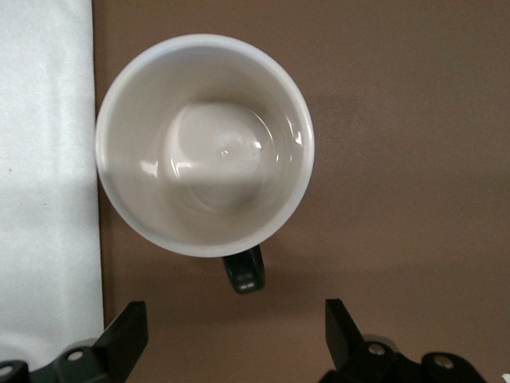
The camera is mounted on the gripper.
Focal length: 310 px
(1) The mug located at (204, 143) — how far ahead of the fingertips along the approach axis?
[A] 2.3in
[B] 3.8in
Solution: A
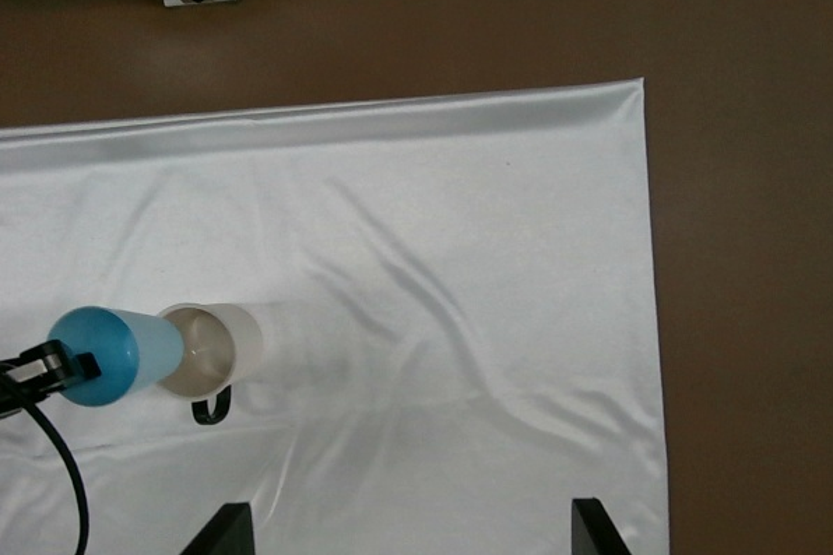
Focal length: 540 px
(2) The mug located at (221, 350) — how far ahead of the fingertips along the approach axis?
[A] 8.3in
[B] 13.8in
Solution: B
